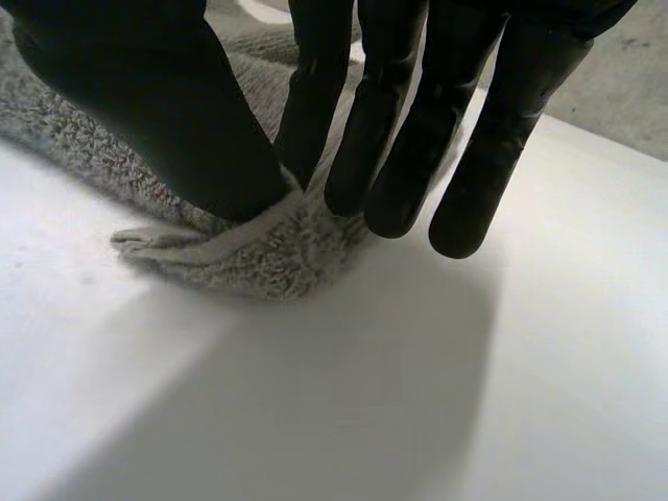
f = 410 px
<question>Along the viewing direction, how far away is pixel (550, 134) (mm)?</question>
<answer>about 496 millimetres</answer>
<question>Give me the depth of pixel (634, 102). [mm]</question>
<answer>about 513 millimetres</answer>
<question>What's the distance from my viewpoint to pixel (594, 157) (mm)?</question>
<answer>about 476 millimetres</answer>
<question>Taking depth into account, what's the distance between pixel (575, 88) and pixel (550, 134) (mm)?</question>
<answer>about 98 millimetres</answer>
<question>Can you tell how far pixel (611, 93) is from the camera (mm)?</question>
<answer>about 520 millimetres</answer>
